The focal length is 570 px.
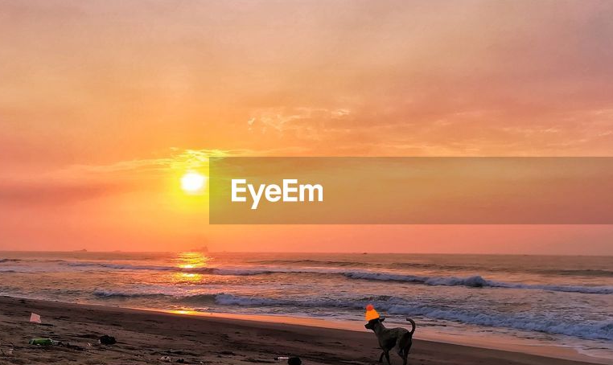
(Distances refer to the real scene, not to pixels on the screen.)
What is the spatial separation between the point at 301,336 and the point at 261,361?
14.8 feet

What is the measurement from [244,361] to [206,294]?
17.7 metres

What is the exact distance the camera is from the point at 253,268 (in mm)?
53592

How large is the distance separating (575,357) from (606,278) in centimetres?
3135

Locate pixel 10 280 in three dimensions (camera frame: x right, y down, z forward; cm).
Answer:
(-1621, 549, 3317)

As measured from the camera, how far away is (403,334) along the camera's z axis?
31.9ft

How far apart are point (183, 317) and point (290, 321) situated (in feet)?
10.7

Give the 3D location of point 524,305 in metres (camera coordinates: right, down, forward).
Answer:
(8.51, 4.85, 21.44)

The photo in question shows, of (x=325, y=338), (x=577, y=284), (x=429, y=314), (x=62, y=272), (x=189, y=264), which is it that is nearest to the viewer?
(x=325, y=338)

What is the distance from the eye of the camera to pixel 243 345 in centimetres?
1225

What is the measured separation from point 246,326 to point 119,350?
21.7ft

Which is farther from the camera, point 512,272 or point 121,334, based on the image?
point 512,272

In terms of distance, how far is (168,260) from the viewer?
257ft

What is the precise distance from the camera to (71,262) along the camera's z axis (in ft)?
217

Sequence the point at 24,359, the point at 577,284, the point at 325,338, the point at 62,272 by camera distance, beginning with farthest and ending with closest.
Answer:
the point at 62,272, the point at 577,284, the point at 325,338, the point at 24,359

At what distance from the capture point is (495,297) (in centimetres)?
2539

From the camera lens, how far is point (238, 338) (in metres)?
13.4

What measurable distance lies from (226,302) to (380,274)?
66.6ft

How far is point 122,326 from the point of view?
14.8 meters

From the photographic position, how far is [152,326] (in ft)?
50.2

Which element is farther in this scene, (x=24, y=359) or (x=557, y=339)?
(x=557, y=339)

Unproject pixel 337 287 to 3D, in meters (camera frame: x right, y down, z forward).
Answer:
(1.82, 5.99, 32.18)
